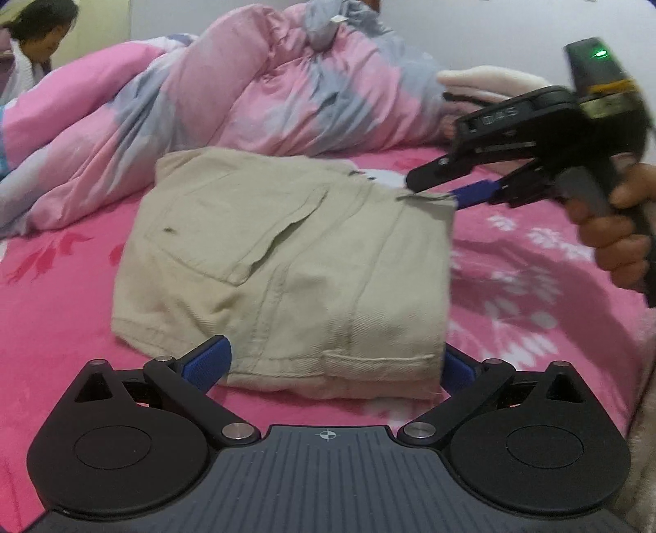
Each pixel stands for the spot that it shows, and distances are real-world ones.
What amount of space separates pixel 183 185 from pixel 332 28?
0.54 metres

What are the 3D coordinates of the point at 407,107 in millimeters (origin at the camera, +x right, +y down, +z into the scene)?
(162, -337, 563)

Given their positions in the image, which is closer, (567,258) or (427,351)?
(427,351)

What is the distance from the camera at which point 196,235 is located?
0.19 m

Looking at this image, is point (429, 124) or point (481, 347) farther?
point (429, 124)

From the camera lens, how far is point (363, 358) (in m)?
0.12

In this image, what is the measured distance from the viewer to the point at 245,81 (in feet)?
1.52

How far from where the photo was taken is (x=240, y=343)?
0.14 m

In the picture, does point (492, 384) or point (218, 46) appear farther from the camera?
point (218, 46)

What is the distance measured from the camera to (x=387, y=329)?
0.399 feet

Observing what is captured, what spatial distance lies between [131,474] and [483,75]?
68.5cm

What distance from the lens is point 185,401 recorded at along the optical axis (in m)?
0.07

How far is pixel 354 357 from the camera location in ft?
0.40

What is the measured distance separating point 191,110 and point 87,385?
17.41 inches

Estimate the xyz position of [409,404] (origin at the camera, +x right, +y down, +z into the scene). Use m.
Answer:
(0.037, 0.062, 0.128)

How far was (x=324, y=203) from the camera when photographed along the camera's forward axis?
21.1 cm

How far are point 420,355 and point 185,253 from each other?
5.87 inches
